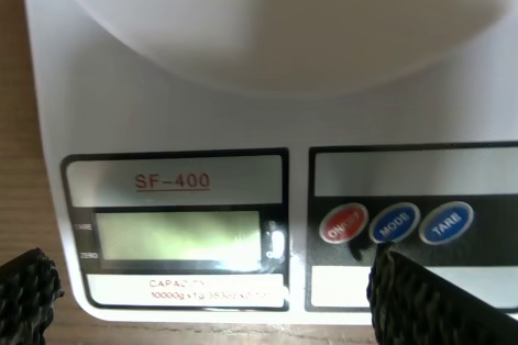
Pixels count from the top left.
Input: To line the hand up with the red button, how far left or right, and how far up or down in m?
Output: right by 0.039, then up by 0.006
Input: vertical offset of the scale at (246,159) from the tool axis in the tool frame in m?
Output: up by 0.024
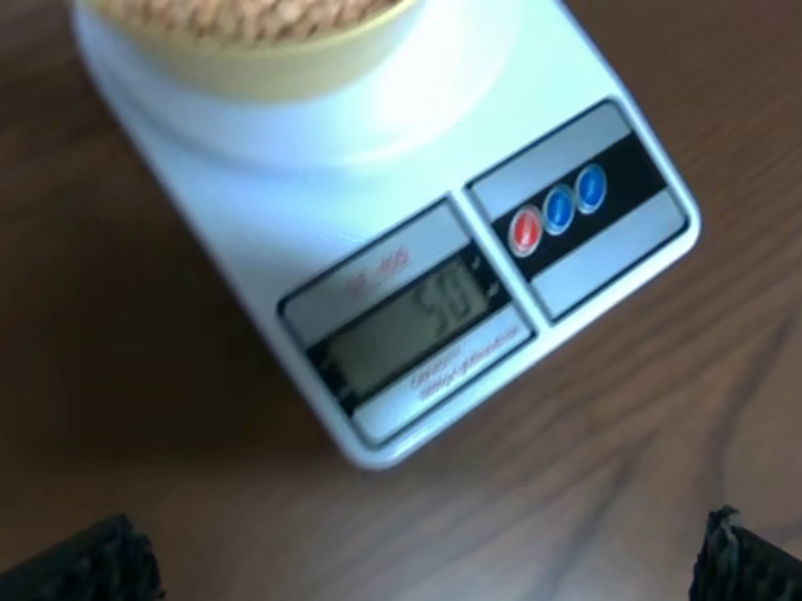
Input: To line the hand up with the pale yellow bowl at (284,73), how far left or right, and how far up or down in m?
Output: left by 0.037, then up by 0.065
Input: vertical offset of the white scale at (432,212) from the tool axis in the tool frame in m?
Output: up by 0.022
